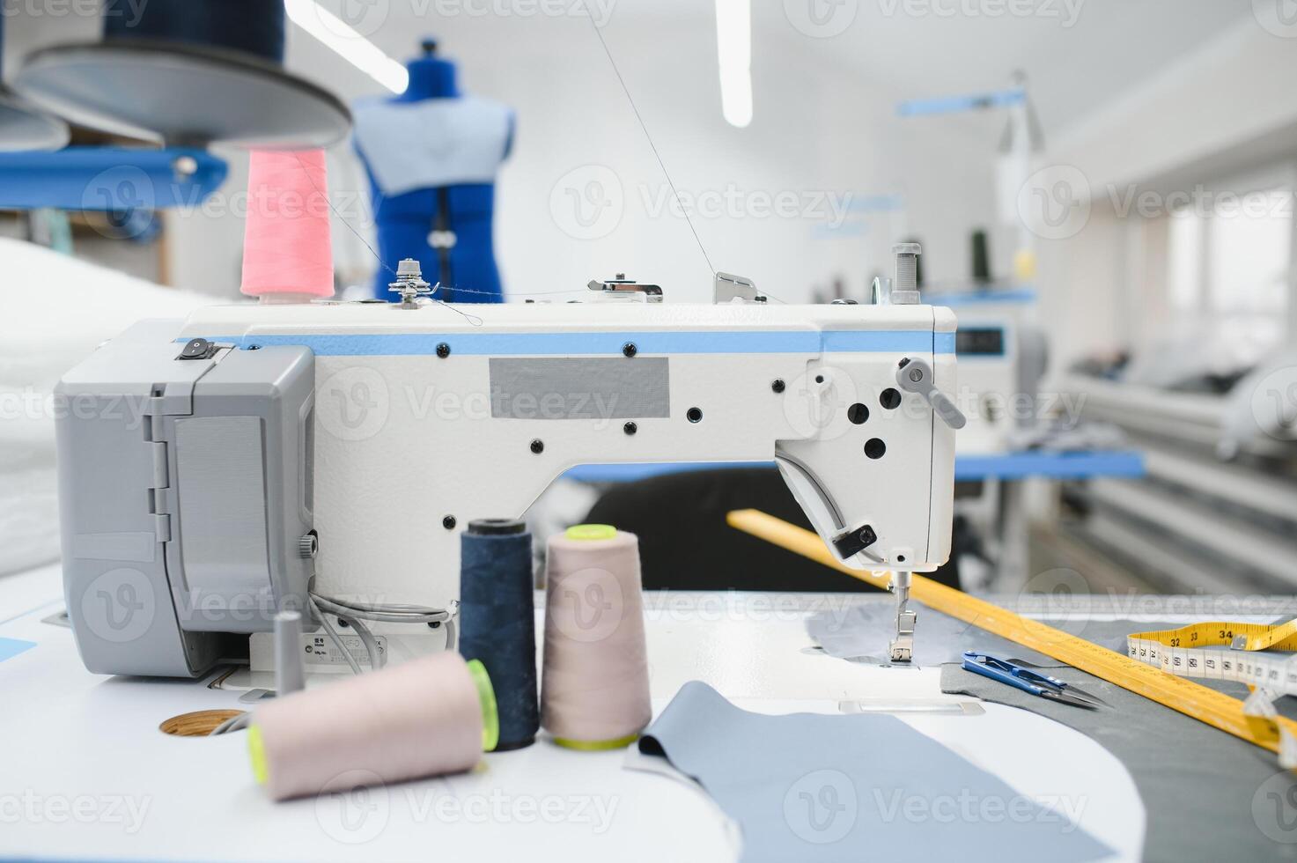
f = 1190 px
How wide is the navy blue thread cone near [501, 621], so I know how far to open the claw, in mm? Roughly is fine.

48 millimetres.

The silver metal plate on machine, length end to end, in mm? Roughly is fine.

131 millimetres.

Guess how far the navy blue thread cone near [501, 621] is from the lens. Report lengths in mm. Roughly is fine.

742 millimetres.

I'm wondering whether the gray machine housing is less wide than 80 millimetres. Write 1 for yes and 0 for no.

0

